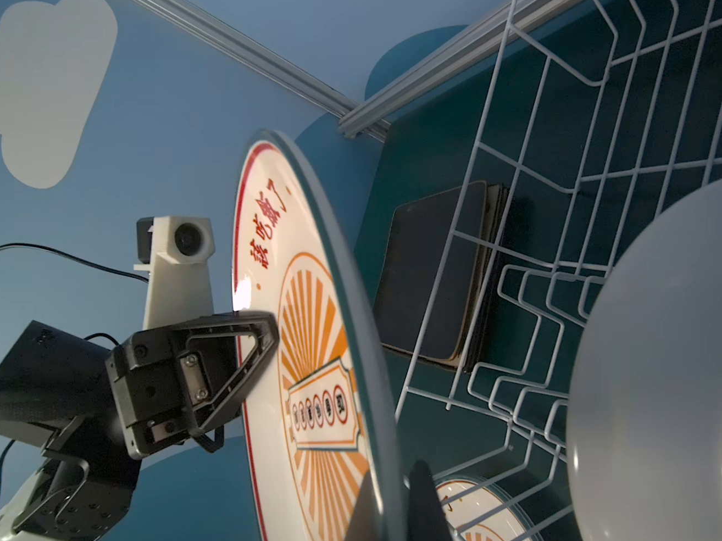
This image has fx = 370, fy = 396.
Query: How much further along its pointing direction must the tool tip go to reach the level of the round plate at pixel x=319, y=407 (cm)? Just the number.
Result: 5.5
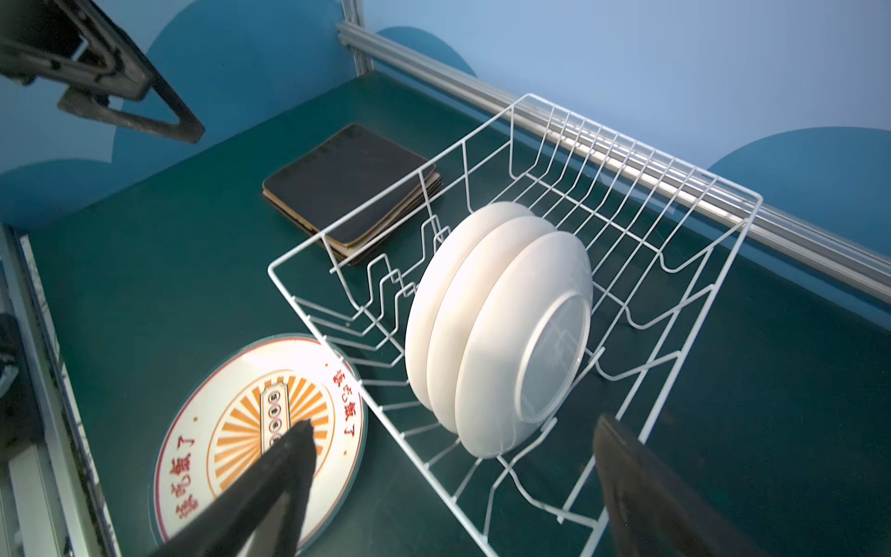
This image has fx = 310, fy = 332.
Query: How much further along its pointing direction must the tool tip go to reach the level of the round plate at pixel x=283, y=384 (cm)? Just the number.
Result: 19.3
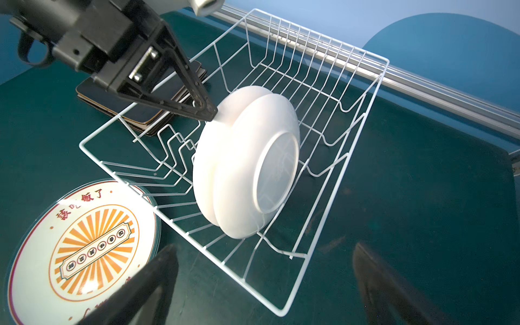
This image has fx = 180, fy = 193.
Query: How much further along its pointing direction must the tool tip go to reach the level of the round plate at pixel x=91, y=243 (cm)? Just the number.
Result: 13.7
